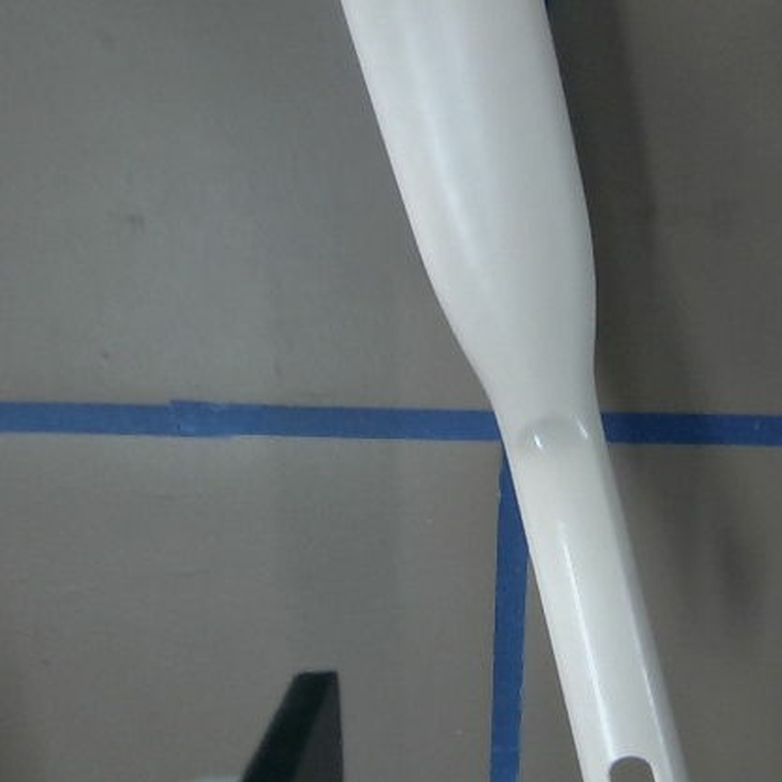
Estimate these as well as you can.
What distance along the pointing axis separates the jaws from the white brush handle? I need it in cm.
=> 1.9
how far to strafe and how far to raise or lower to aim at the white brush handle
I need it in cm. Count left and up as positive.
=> [+2.3, +13.0]
